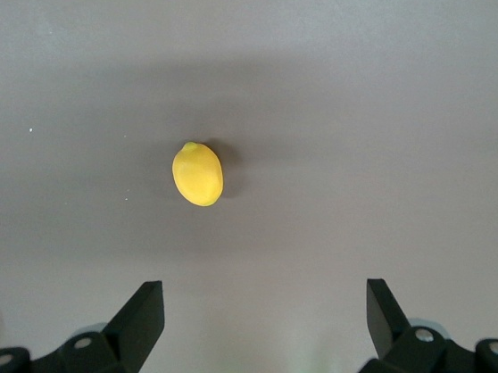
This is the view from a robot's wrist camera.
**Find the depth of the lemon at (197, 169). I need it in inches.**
approx. 17.7 in

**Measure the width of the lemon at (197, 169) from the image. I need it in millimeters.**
approx. 63 mm

